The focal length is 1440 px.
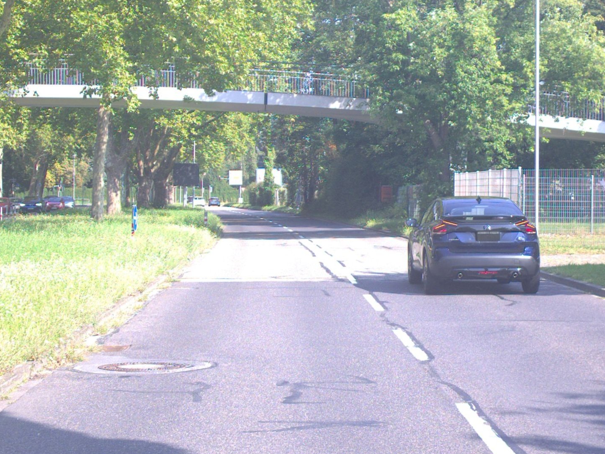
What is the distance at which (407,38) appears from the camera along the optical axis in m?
52.2

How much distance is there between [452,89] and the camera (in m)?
50.7

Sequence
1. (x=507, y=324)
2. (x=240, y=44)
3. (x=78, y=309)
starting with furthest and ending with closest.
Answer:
(x=240, y=44) > (x=507, y=324) > (x=78, y=309)

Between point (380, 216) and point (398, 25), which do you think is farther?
point (380, 216)

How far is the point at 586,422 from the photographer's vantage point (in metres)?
9.77

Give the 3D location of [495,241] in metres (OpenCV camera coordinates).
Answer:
(2.85, 0.21, 21.37)

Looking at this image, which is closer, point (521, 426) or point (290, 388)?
point (521, 426)

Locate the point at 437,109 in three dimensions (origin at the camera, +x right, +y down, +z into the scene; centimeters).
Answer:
(488, -424, 5215)

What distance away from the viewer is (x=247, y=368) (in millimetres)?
12703

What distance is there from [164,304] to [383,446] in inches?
452

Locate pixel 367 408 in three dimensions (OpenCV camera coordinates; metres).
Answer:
(0.46, 1.28, 10.28)

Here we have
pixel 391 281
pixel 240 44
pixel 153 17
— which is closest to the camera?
pixel 391 281

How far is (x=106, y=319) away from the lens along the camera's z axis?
16357 millimetres

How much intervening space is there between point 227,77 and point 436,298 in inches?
1284

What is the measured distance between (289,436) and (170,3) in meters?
31.3

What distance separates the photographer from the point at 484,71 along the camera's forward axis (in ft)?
165

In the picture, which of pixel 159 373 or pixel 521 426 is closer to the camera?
pixel 521 426

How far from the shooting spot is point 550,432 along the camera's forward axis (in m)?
9.25

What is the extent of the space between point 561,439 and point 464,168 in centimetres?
4476

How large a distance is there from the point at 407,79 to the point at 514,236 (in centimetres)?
3097

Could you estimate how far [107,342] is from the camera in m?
14.7

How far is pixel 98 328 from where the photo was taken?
15798mm

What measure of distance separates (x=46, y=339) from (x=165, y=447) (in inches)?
201
